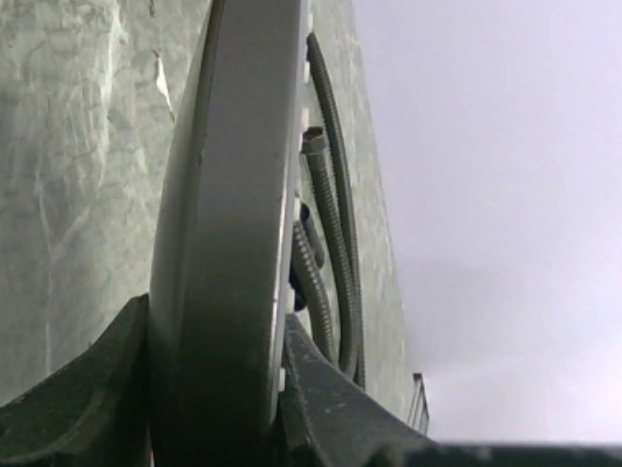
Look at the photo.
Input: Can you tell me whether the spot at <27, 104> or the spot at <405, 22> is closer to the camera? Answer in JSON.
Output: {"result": "spot at <27, 104>"}
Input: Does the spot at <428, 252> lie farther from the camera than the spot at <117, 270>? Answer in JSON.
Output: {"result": true}
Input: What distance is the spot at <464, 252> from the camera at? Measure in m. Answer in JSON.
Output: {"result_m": 0.920}
